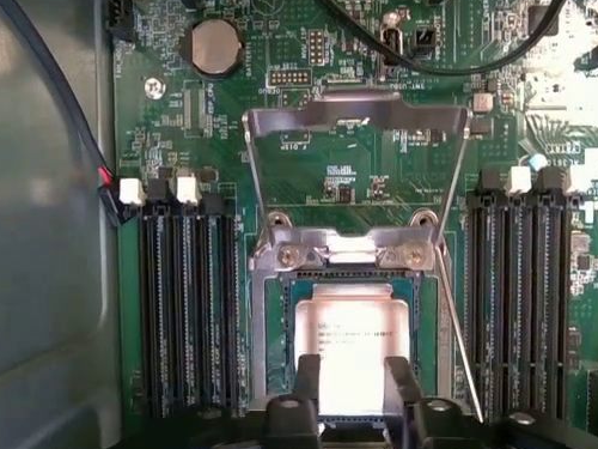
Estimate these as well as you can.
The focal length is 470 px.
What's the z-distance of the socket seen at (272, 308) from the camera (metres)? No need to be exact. 0.18 metres.
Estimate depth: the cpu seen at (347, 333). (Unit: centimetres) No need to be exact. 17 centimetres.
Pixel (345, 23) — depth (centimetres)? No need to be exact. 16 centimetres.
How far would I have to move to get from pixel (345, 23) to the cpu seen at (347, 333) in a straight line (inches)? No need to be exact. 4 inches.
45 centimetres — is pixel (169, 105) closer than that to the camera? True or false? True.
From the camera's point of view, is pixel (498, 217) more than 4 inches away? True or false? True.
